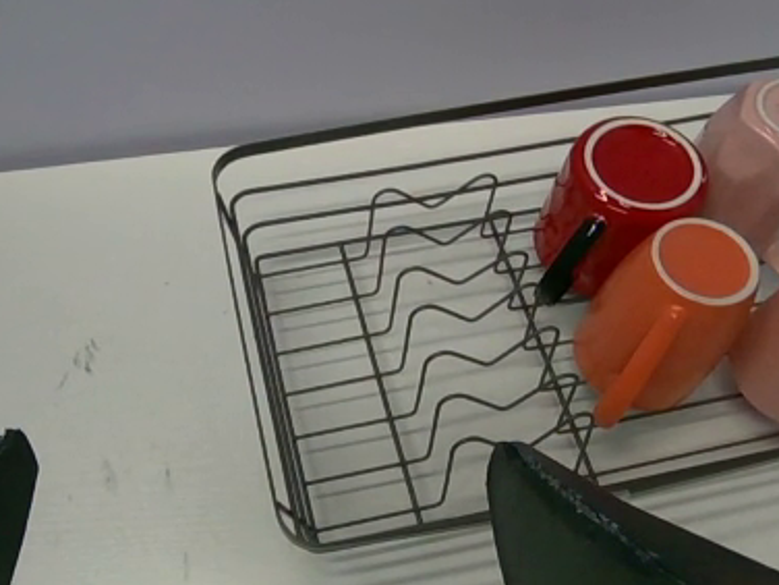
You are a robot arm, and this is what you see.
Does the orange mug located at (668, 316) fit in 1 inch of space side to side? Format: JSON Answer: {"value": false}
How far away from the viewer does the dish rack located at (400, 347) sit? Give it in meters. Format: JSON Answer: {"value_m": 0.553}
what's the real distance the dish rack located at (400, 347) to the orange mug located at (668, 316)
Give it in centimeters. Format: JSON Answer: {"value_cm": 17.8}
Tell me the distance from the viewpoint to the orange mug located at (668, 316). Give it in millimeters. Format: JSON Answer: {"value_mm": 427}
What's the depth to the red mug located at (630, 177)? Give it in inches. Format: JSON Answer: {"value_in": 19.0}
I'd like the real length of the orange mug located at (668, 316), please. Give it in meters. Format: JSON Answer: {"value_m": 0.121}
